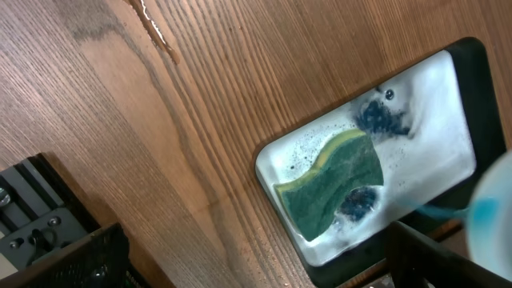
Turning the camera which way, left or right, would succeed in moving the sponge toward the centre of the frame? Right
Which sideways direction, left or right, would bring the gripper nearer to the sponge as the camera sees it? Right
